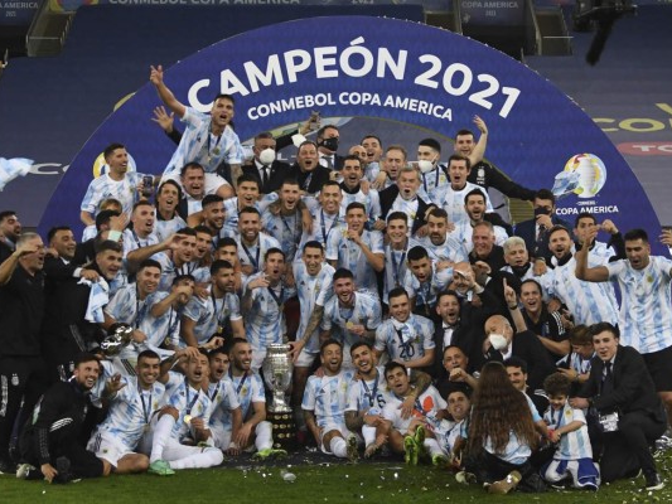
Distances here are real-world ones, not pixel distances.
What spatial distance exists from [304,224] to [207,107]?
2622 mm

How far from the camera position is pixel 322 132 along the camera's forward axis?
48.7ft

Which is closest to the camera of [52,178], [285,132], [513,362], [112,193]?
[513,362]

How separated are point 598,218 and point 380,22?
2.94m

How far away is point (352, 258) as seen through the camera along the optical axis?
13258 millimetres

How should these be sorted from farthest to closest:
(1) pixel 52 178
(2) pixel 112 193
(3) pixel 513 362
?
(1) pixel 52 178
(2) pixel 112 193
(3) pixel 513 362

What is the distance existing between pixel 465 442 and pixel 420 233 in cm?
246

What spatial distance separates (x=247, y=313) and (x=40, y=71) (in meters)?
17.0

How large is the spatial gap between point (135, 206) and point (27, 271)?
1.74 meters

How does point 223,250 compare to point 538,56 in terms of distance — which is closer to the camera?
point 223,250

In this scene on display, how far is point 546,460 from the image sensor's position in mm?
10908

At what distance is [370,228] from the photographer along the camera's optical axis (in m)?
13.4

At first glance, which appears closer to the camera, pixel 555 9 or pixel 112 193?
pixel 112 193

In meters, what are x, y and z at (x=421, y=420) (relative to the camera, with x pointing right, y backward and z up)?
(0.66, -11.91, -1.29)

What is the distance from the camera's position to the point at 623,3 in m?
11.1

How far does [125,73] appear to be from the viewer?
28761mm

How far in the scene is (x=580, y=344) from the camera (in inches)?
465

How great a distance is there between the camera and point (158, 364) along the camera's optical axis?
11444 millimetres

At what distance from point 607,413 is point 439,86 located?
17.6 ft

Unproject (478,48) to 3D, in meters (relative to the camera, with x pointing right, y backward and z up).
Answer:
(1.43, -15.56, 2.04)

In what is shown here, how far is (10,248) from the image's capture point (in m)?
11.6

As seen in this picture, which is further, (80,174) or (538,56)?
(538,56)

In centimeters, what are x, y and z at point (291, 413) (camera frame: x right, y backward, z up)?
(-35, -1228, -128)
